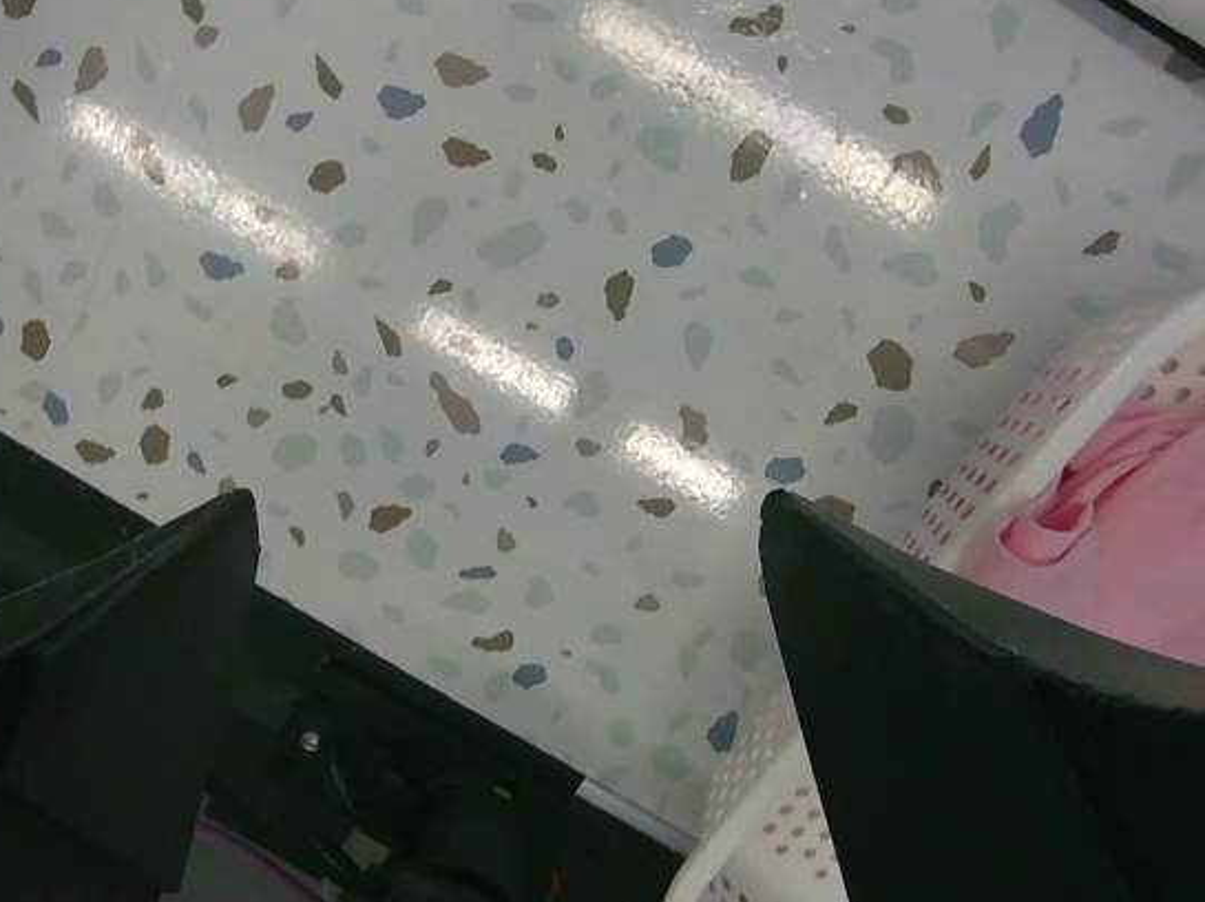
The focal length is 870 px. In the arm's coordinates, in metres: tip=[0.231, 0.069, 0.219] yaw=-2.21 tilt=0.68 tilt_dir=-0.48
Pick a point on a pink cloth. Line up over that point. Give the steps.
Pink cloth: pixel (1104, 553)
Going straight down, the gripper lands at: (576, 340)
Offset right in the picture ≈ 0.188 m
Offset up in the picture ≈ -0.066 m
Picture right, in the arm's axes = (cos(yaw), sin(yaw)) = (cos(-2.21), sin(-2.21)) = (-0.597, -0.803)
Picture up, in the arm's axes = (-sin(yaw), cos(yaw)) = (0.803, -0.597)
Move = offset right * picture right + offset up * picture up = 0.188 * (-0.597, -0.803) + (-0.066) * (0.803, -0.597) = (-0.165, -0.112) m
Goal = tip + move = (0.231, 0.069) + (-0.165, -0.112) = (0.066, -0.043) m
Distance to move = sqrt((-0.165)^2 + (-0.112)^2) = 0.199 m
Lined up before moving (within 0.02 m)? 0.199 >= 0.02, so no
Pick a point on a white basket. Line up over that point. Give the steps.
White basket: pixel (766, 863)
Going straight down, the gripper lands at: (576, 340)
Offset right in the picture ≈ 0.090 m
Offset up in the picture ≈ -0.236 m
Picture right, in the arm's axes = (cos(yaw), sin(yaw)) = (cos(-2.21), sin(-2.21)) = (-0.597, -0.803)
Picture up, in the arm's axes = (-sin(yaw), cos(yaw)) = (0.803, -0.597)
Move = offset right * picture right + offset up * picture up = 0.090 * (-0.597, -0.803) + (-0.236) * (0.803, -0.597) = (-0.243, 0.069) m
Goal = tip + move = (0.231, 0.069) + (-0.243, 0.069) = (-0.012, 0.138) m
Distance to move = sqrt((-0.243)^2 + 0.069^2) = 0.253 m
Lined up before moving (within 0.02 m)? 0.253 >= 0.02, so no
